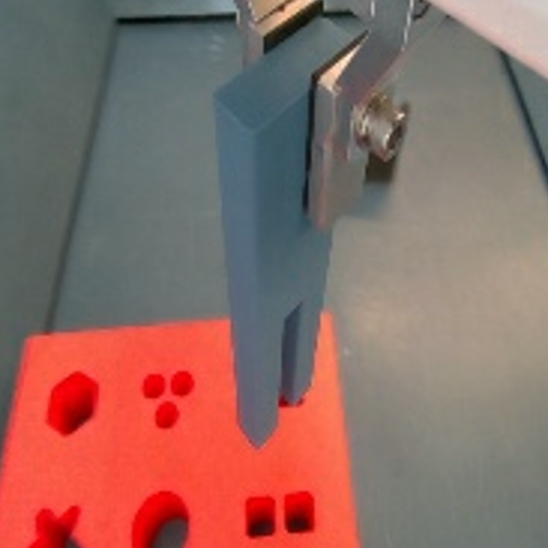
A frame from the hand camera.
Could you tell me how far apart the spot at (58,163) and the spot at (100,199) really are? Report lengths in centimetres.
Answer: 4.9 cm
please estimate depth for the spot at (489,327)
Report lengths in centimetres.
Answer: 41.4 cm
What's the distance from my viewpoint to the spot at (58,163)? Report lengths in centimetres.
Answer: 47.3 cm
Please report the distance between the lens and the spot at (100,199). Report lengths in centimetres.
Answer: 48.0 cm
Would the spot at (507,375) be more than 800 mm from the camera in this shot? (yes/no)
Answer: no
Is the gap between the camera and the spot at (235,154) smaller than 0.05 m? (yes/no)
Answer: no
